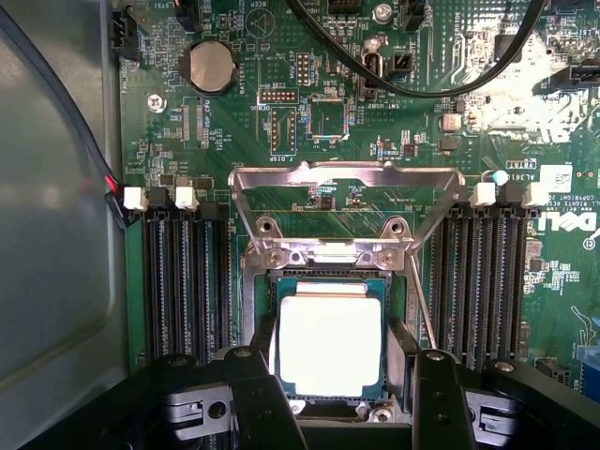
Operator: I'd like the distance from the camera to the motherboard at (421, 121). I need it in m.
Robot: 0.156
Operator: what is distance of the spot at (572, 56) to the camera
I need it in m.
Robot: 0.152
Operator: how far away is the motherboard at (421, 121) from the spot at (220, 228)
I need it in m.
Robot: 0.097
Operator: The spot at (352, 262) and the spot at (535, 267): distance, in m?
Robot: 0.080
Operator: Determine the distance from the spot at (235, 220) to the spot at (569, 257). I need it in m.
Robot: 0.146
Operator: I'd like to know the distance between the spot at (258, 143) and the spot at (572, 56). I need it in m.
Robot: 0.136
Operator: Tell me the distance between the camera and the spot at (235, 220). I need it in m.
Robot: 0.162
